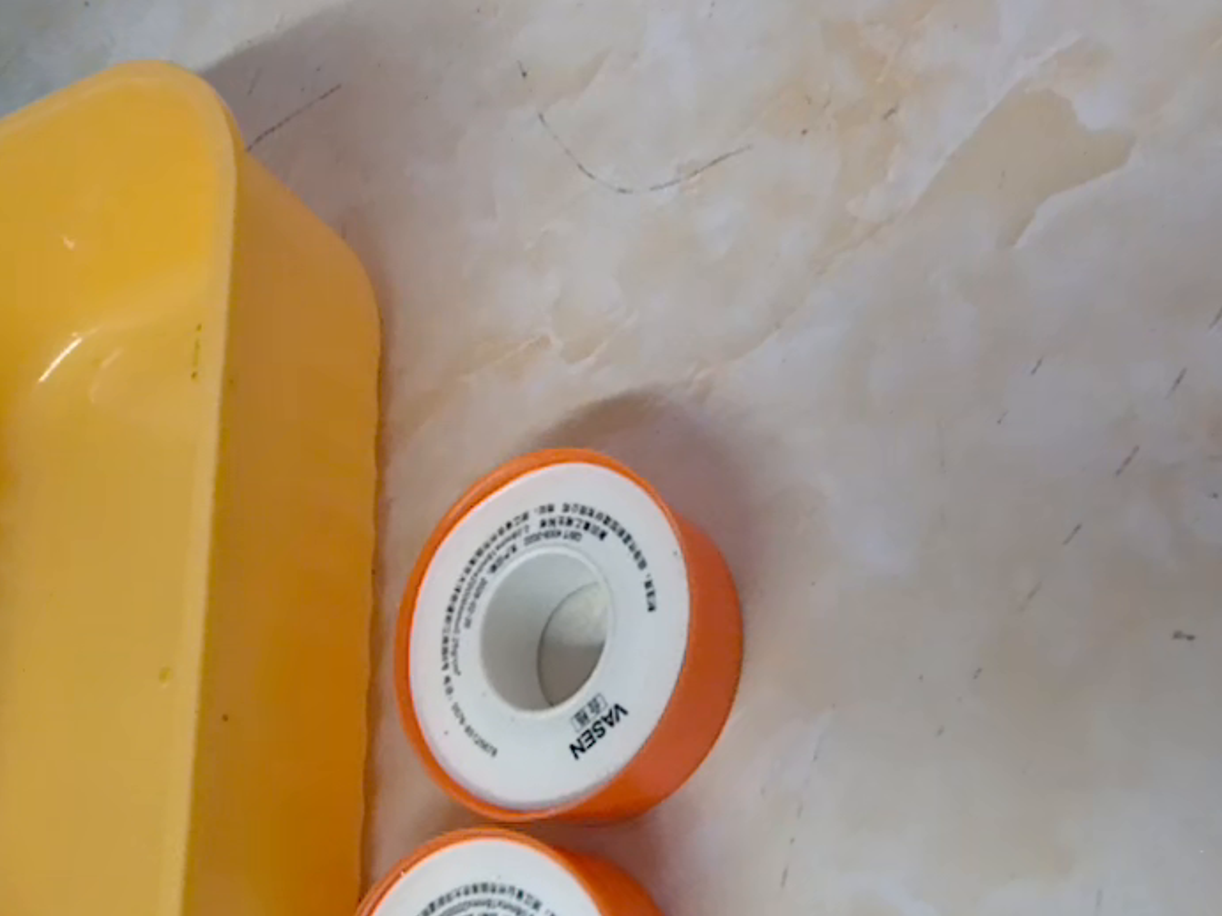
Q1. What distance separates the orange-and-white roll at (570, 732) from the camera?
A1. I'd estimate 236 millimetres.

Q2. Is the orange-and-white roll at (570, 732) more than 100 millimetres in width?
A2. no

